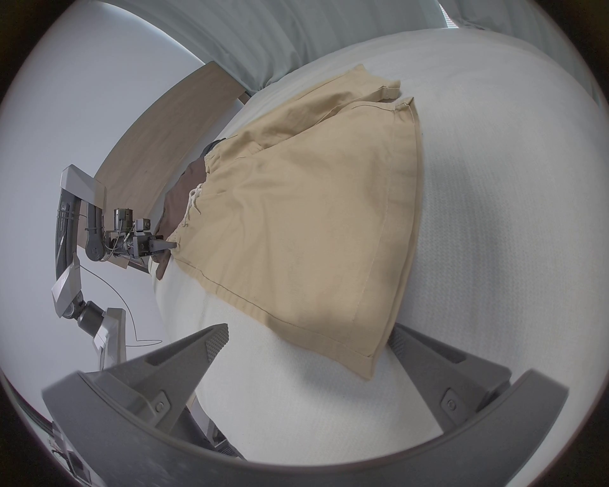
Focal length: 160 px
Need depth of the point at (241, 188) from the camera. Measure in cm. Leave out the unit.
21.0
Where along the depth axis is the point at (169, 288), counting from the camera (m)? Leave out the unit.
0.313
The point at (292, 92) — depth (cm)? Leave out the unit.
40.1
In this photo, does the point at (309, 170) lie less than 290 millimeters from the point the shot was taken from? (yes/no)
Yes
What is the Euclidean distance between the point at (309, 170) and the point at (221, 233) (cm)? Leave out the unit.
15.1
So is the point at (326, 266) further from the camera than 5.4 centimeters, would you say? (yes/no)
Yes
